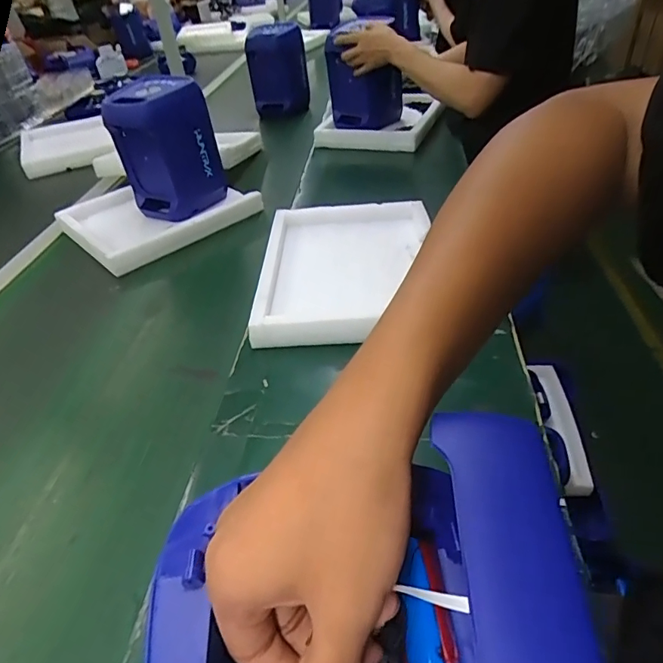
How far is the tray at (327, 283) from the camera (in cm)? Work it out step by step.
Edge pixels: (252, 348), (421, 202)
True size ≈ 37.8 cm
Size in pixels = √((421 − 252)² + (348 − 202)²) = 223 px
Focal length ≈ 480 px
Depth = focal length × true size / size in pixels = 480 × 37.8 / 223 = 81.4 cm
